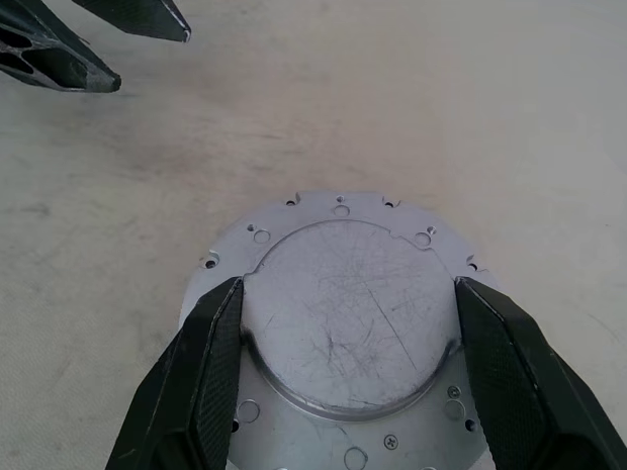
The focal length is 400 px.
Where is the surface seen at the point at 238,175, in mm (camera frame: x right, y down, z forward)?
(-33, -27, 176)

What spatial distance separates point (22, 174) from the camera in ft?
0.540

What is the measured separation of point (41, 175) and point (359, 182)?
13.7cm

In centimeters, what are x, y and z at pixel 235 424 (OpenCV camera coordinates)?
(-1.7, 4.2, 8.8)

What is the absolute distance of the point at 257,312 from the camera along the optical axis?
0.099m

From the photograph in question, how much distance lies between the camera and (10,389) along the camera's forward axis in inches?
4.59

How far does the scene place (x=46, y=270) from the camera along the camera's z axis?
14.0 cm

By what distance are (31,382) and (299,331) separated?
88mm

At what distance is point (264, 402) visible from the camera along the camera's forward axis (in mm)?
90

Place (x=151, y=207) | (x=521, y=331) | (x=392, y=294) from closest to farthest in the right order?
1. (x=521, y=331)
2. (x=392, y=294)
3. (x=151, y=207)

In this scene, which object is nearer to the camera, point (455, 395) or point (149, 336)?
point (455, 395)

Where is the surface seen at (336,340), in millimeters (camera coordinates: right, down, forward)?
(5, 25, 95)

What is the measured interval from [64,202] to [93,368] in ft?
0.241

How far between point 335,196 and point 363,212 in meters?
0.010

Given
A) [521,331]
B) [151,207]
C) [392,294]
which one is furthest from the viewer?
[151,207]

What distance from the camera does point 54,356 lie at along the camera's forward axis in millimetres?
123

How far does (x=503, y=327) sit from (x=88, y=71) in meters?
0.137

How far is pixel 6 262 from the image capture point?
0.141 m

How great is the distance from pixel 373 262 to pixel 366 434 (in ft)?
0.138

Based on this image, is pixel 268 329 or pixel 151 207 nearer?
pixel 268 329

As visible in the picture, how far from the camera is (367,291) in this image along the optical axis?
103 mm

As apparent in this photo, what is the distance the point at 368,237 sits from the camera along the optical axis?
0.368 ft

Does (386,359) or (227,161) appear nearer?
(386,359)
